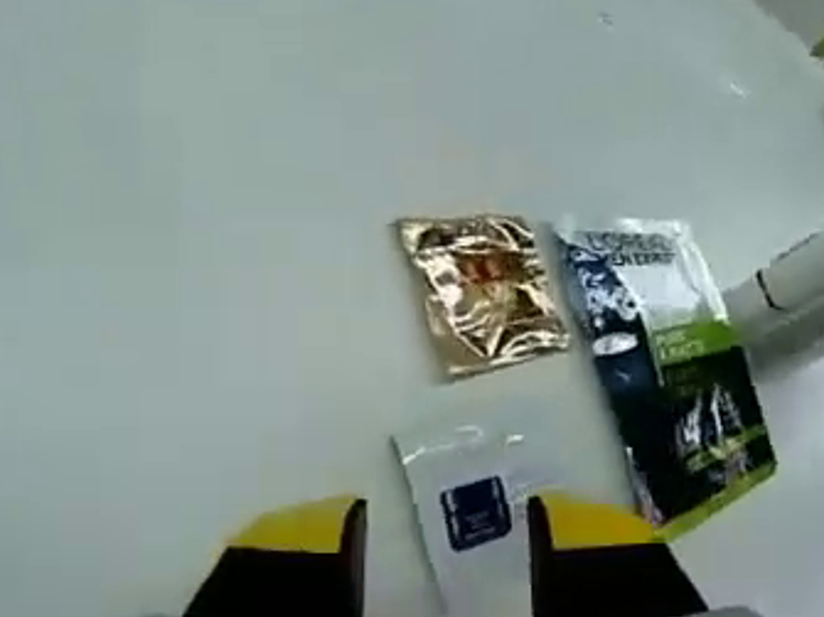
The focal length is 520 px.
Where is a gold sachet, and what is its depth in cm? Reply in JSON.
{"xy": [480, 291], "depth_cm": 20.1}
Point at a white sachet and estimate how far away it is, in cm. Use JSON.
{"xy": [466, 505], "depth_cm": 15.9}
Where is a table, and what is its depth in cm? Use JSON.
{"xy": [121, 180], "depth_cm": 15.6}
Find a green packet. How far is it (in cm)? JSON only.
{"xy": [672, 367], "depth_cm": 22.5}
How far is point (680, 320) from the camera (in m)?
0.24
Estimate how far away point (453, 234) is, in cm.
20.9
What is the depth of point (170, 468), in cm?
12.5
